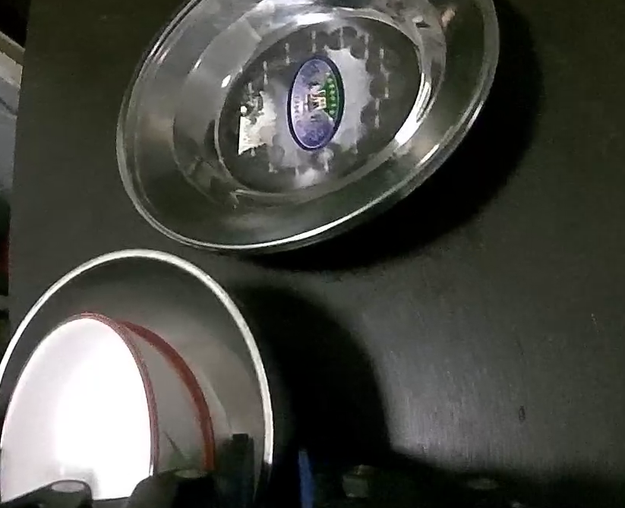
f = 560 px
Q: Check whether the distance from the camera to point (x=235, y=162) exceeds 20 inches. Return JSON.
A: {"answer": false}
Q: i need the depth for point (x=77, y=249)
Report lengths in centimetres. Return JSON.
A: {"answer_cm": 27.6}
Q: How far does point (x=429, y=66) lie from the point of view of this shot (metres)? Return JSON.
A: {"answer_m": 0.203}
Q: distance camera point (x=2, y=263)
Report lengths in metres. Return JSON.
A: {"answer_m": 1.234}
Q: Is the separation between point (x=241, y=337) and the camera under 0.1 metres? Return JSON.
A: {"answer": false}
